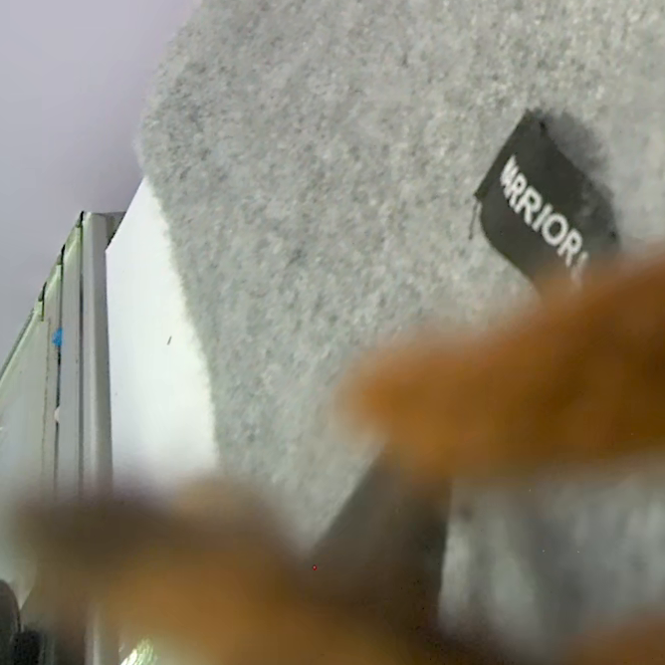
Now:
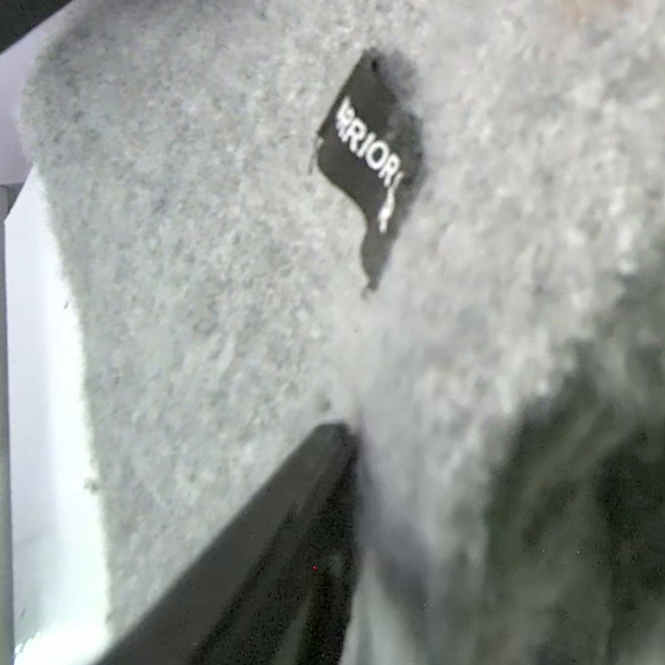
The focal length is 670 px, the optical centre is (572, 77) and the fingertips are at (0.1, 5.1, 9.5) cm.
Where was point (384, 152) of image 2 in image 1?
[563, 227]
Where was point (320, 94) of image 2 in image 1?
[473, 152]
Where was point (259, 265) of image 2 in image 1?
[407, 332]
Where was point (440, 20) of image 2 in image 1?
[619, 83]
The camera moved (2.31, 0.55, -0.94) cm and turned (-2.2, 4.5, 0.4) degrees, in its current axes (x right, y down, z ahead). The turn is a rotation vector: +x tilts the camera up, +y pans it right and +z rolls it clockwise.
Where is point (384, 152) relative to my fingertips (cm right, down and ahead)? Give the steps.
In image 1: (563, 227)
Lens distortion: small
With the camera's turn undone = (563, 227) rotated by (2.2, -4.5, -0.4) degrees = (511, 201)
Disparity in x = 511 − 384 = 127 px
Pixels from centre = 511 − 572 = -61 px
Depth = (focal length × move right − pixels from centre × move ahead) ÷ disparity = (670 × 2.31 − (-61) × (-0.94)) ÷ 127 = (1547.7 − 57.34) ÷ 127 = 1490.36 ÷ 127 = 11.7 cm
Right of the camera = (x − centre x) × depth ÷ focal length = (384 − 572) × 11.7 ÷ 670 = -3.3 cm
Down from the camera = (y − centre y) × depth ÷ focal length = (152 − 77) × 11.7 ÷ 670 = 1.3 cm
From the fingertips = (right, down, depth) − fingertips = (-3.3, 1.3, 11.7) − (0.1, 5.1, 9.5) = (-3.4, -3.8, 2.2) cm
Would the fingertips close on that exact spot? no
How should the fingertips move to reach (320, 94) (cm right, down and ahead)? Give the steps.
In image 1: (473, 152)
Lens distortion: small
With the camera's turn undone = (473, 152) rotated by (2.2, -4.5, -0.4) degrees = (419, 128)
Disparity in x = 419 − 320 = 99 px
Pixels from centre = 419 − 572 = -153 px
Depth = (focal length × move right − pixels from centre × move ahead) ÷ disparity = (670 × 2.31 − (-153) × (-0.94)) ÷ 99 = (1547.7 − 143.82) ÷ 99 = 1403.88 ÷ 99 = 14.2 cm
Right of the camera = (x − centre x) × depth ÷ focal length = (320 − 572) × 14.2 ÷ 670 = -5.3 cm
Down from the camera = (y − centre y) × depth ÷ focal length = (94 − 77) × 14.2 ÷ 670 = 0.4 cm
From the fingertips = (right, down, depth) − fingertips = (-5.3, 0.4, 14.2) − (0.1, 5.1, 9.5) = (-5.4, -4.7, 4.7) cm
Would the fingertips close on that exact spot? no
